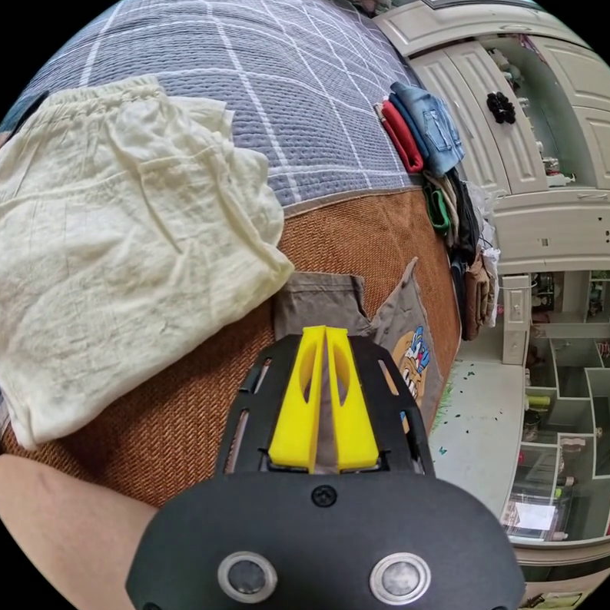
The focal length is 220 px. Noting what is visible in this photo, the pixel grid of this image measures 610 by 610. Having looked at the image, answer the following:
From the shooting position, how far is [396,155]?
2.841ft

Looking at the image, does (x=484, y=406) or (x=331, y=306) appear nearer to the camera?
(x=331, y=306)

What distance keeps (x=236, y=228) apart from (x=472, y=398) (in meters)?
3.493

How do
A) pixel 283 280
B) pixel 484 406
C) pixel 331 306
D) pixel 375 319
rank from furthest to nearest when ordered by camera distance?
1. pixel 484 406
2. pixel 375 319
3. pixel 331 306
4. pixel 283 280

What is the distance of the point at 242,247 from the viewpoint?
298 mm

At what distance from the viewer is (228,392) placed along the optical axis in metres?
0.309

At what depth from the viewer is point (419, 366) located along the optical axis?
806mm

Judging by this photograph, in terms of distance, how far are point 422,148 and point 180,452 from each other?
4.671 ft

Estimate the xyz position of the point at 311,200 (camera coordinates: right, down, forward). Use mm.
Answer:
(11, -236, 463)

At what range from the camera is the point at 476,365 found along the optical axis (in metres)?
2.717

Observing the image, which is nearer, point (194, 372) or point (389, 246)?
point (194, 372)

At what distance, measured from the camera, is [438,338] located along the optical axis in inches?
40.65

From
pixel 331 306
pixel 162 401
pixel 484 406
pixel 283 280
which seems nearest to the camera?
pixel 162 401

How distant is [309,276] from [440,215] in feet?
3.481

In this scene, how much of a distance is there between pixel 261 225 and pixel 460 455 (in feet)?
9.924

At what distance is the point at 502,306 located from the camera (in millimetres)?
2045

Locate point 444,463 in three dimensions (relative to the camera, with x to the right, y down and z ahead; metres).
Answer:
(1.642, 1.864, 1.761)

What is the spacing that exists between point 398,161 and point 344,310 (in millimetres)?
886

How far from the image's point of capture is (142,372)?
0.645ft

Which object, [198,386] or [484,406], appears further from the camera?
[484,406]

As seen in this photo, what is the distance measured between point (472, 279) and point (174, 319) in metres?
1.624

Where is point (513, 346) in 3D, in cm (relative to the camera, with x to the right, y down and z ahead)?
(303.2, 52.2, 216.8)

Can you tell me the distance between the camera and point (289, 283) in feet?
1.309
